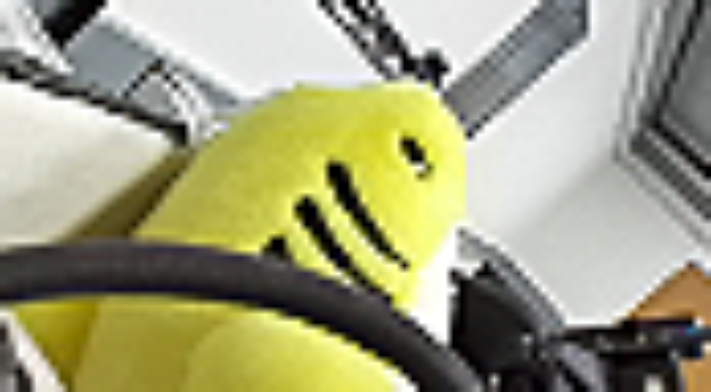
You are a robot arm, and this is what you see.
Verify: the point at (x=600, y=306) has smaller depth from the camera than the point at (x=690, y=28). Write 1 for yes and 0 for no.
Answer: 0
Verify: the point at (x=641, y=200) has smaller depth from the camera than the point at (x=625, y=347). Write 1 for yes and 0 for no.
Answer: 0
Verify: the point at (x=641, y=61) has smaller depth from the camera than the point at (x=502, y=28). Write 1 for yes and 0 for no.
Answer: 0
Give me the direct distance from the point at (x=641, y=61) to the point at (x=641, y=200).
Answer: 1.8 m
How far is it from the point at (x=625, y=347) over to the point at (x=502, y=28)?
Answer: 1.4 m
